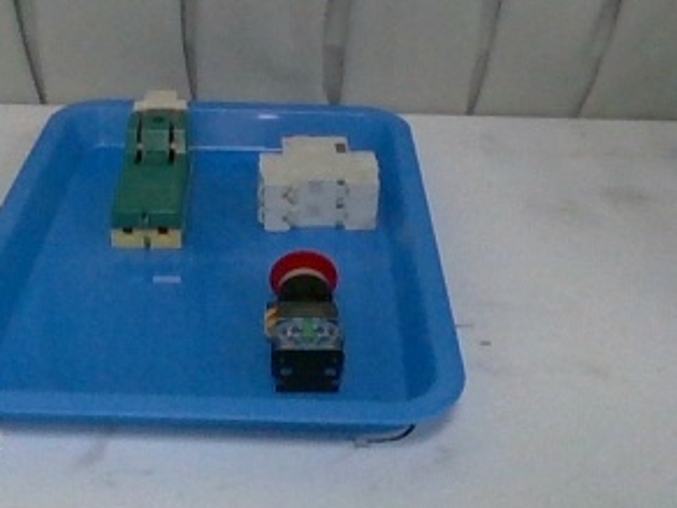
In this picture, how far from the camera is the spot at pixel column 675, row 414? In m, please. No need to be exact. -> 0.49 m.
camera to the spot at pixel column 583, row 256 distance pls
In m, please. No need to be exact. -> 0.61 m.
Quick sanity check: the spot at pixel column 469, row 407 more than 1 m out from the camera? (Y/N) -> N.
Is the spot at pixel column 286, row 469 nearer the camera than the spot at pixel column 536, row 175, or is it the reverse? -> The spot at pixel column 286, row 469.
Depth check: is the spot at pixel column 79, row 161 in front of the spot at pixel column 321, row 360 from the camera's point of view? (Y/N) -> N.
